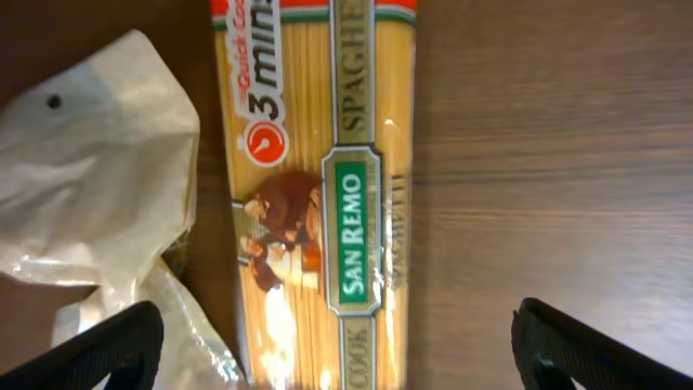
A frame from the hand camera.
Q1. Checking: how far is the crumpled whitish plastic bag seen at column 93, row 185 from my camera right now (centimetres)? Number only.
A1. 16.9

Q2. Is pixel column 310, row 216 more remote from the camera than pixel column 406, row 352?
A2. no

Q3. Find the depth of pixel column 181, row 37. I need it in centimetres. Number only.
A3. 17.6

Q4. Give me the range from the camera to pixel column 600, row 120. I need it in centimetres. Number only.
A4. 15.2

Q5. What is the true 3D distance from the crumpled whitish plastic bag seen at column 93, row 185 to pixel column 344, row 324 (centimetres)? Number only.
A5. 13.8

